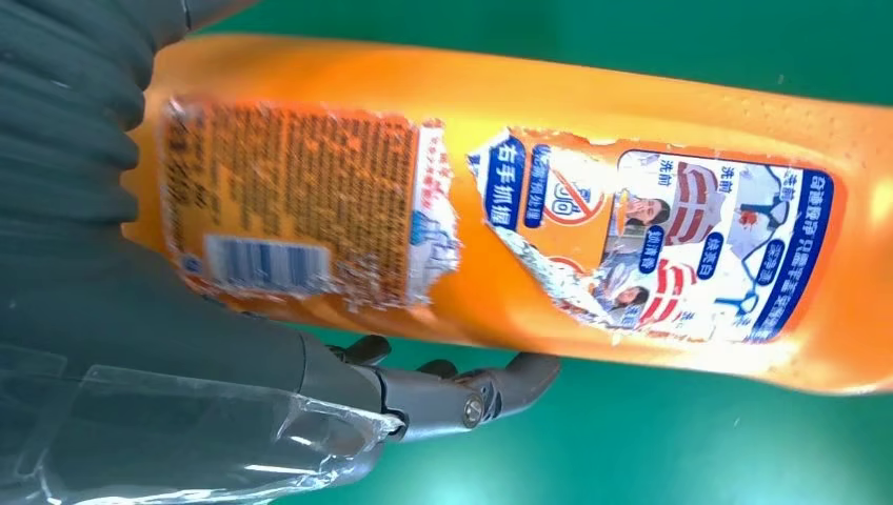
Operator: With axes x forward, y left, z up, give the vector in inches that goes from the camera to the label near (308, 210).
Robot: (4.6, 1.4, 0.5)
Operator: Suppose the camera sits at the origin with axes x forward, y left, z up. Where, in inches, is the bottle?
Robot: (4.5, 0.3, 0.6)
